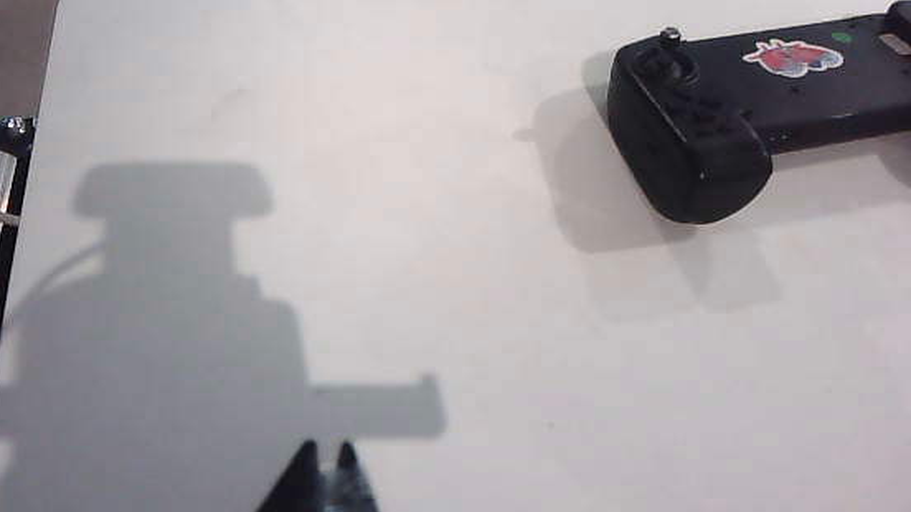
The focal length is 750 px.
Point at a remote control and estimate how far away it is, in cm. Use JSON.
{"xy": [700, 111], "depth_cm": 34.9}
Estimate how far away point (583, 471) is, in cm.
28.4
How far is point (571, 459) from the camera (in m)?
0.287
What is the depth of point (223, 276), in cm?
33.9
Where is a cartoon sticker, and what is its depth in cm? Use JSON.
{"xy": [791, 60], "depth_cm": 40.0}
